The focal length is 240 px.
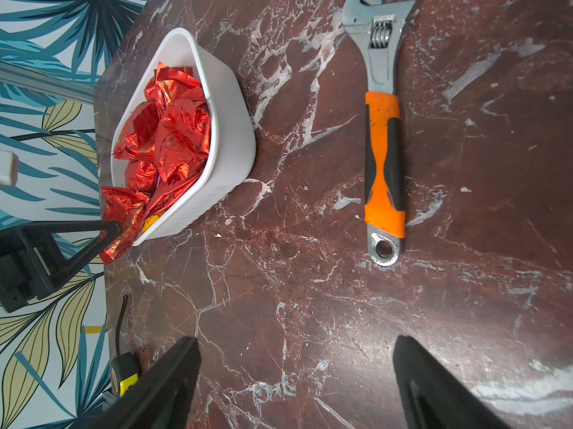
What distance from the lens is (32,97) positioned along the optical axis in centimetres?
60.7

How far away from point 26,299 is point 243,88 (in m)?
0.285

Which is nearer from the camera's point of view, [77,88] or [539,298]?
[539,298]

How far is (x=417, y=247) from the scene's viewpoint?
170 mm

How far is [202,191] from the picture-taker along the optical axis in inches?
9.53

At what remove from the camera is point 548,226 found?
0.422 feet

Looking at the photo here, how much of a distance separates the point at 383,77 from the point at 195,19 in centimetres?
30.6

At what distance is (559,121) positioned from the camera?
0.125m

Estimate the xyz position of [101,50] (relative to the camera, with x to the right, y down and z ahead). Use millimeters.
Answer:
(-421, -349, 558)

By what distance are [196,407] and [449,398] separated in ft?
1.323

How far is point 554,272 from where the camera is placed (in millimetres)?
128

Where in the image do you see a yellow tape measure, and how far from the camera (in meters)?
(124, 375), 0.456 meters

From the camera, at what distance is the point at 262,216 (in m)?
0.267

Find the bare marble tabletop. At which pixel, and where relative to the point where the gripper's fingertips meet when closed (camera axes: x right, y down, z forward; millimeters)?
[515,222], offset (131, -45, 42)

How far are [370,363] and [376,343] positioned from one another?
18 millimetres

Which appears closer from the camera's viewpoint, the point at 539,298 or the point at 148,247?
the point at 539,298

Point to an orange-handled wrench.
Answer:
(383, 156)

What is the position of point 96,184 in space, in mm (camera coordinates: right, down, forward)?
(-520, -77, 681)

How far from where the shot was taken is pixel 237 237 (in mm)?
293

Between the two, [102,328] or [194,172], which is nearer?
[194,172]
